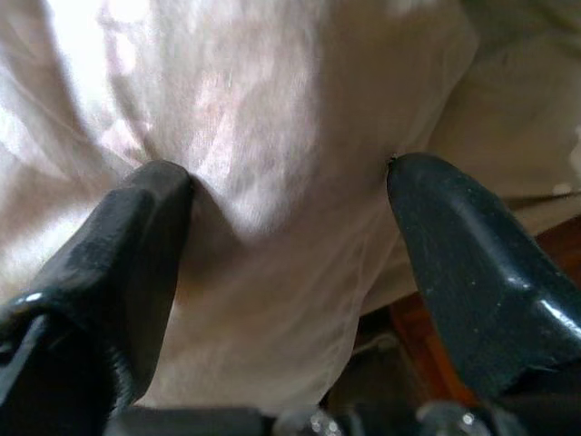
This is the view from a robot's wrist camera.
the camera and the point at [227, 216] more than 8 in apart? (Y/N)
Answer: N
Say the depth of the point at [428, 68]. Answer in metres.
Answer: 0.103 m
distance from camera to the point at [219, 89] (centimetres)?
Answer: 8.6 cm
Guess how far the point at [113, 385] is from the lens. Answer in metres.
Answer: 0.061 m
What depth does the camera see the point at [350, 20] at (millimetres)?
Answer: 81 mm
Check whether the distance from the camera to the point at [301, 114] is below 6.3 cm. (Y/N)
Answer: N
